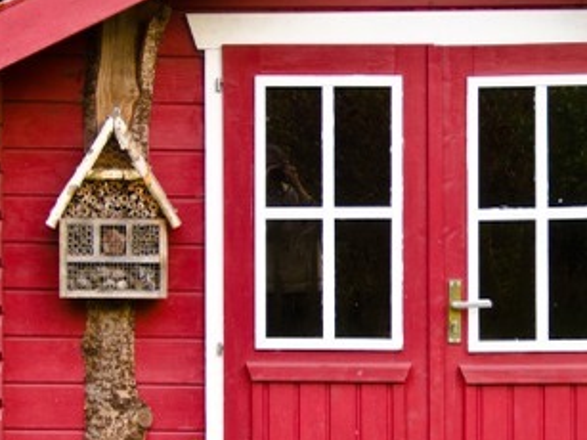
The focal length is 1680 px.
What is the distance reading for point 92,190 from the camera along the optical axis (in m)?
6.03

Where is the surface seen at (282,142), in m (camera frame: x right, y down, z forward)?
(-0.04, -0.28, 6.07)

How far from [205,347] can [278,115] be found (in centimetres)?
87

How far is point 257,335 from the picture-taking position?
6.06m

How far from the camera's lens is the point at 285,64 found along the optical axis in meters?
6.06

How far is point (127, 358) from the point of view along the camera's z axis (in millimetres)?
6100

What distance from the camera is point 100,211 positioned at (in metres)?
6.02

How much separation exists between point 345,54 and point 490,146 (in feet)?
2.02

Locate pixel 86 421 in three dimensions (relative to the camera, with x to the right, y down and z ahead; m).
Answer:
(-0.74, 0.73, 6.11)

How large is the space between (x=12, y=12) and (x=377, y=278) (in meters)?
1.57

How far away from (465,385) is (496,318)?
263 mm

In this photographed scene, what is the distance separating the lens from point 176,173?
6121mm

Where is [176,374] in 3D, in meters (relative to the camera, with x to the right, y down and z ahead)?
(-0.42, 0.56, 6.11)

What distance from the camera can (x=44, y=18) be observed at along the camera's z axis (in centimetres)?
577

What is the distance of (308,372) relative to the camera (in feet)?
19.7

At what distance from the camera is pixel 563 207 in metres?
5.95

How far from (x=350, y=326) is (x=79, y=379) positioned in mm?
1004

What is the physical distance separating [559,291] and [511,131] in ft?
1.97
